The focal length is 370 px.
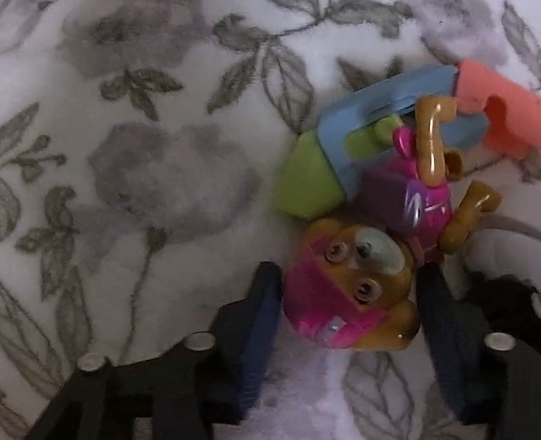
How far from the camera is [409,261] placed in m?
0.10

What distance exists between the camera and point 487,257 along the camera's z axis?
0.363 ft

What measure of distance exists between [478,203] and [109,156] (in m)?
0.13

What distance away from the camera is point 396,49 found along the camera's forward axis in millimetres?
147

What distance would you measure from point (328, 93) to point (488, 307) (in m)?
0.10

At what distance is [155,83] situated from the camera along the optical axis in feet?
0.46

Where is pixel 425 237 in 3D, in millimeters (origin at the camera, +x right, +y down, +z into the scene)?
(47, 6, 107)

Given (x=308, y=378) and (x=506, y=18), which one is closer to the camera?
(x=308, y=378)

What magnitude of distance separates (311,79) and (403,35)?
0.176 ft

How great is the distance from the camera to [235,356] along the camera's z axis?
8.2 cm

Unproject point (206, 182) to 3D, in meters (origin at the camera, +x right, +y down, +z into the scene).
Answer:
(-0.024, -0.013, 0.134)

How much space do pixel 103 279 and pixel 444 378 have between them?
0.11 meters

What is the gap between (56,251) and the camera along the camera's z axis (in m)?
0.13

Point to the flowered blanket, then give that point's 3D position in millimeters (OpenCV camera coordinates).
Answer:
(106, 66), at (-74, -63, 140)

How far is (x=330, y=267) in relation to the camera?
104mm

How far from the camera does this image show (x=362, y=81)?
143mm

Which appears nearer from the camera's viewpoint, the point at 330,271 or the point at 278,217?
the point at 330,271
